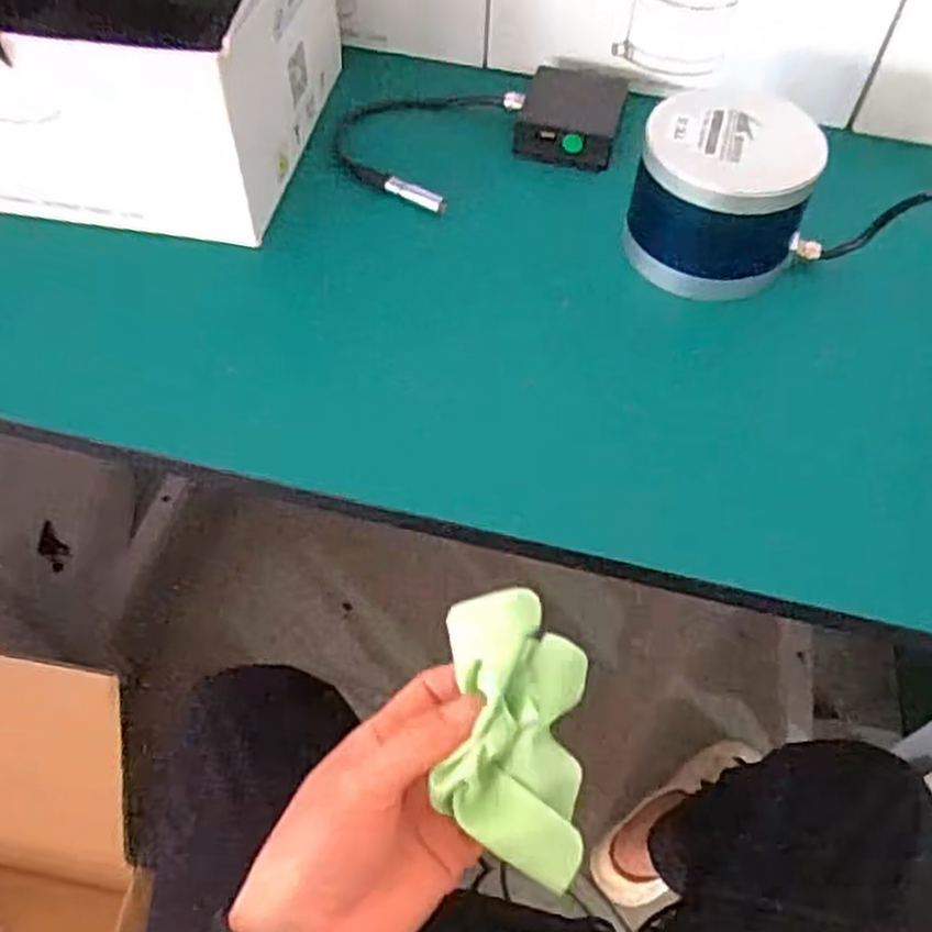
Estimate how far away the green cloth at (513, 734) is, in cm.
35.5
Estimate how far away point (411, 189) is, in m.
0.567
